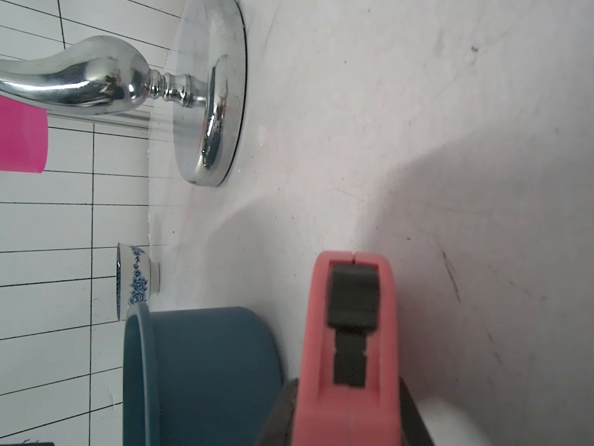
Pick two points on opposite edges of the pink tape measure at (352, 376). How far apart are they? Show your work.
Physical span: about 2.1 cm
Endpoints: (300, 376), (398, 376)
Apparent span = 398 - 300 = 98 px
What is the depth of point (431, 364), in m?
0.102
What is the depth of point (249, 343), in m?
0.174
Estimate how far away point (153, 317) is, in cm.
16.2
